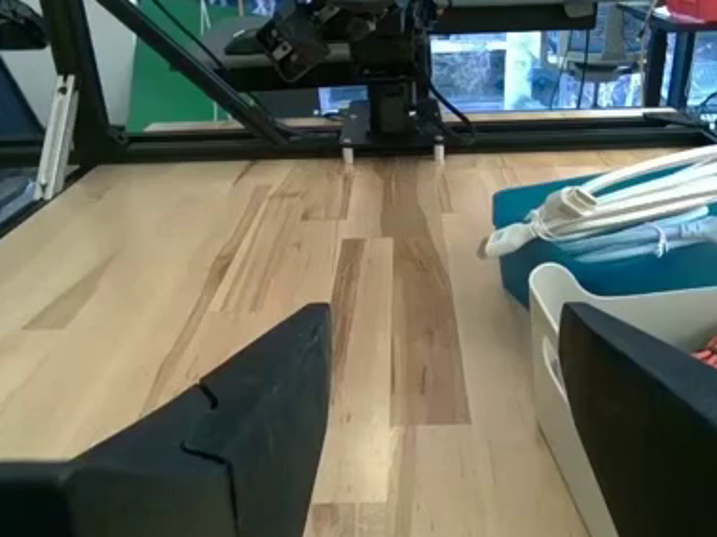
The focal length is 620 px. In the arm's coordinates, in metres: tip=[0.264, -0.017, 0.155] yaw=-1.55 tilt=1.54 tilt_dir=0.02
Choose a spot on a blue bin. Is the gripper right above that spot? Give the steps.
Blue bin: at (695, 266)
Where the gripper would land: below the picture
Error right in the picture ≈ 0.155 m
Error up in the picture ≈ 0.222 m
Picture right, in the arm's axes = (cos(yaw), sin(yaw)) = (cos(-1.55), sin(-1.55)) = (0.021, -1.000)
Picture up, in the arm's axes = (-sin(yaw), cos(yaw)) = (1.000, 0.021)
Move = error right * picture right + error up * picture up = 0.155 * (0.021, -1.000) + 0.222 * (1.000, 0.021) = (0.225, -0.150) m
New position = tip + move = (0.264, -0.017) + (0.225, -0.150) = (0.489, -0.167) m
Length of the move = sqrt(0.225^2 + (-0.150)^2) = 0.270 m
Lined up (within 0.02 m)? 0.270 >= 0.02, so no
